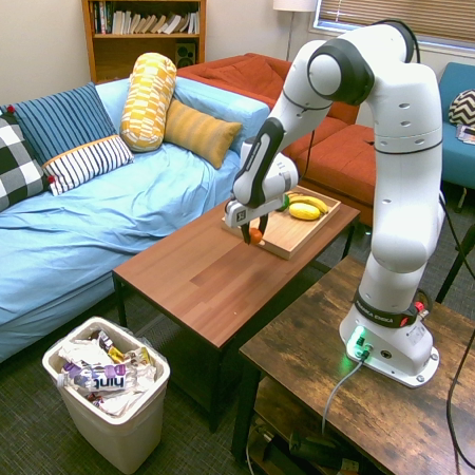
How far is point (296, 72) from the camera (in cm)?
86.6
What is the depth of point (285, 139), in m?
0.915
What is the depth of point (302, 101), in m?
0.876
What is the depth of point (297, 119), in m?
0.899
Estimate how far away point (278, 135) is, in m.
0.919
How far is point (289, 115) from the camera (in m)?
0.904
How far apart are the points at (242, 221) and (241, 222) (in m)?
0.004
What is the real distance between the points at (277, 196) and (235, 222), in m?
0.191
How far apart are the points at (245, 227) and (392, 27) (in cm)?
65.1
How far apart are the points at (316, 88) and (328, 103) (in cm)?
5.2
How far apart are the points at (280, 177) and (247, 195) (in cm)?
9.4
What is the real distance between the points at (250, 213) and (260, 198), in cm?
20.5
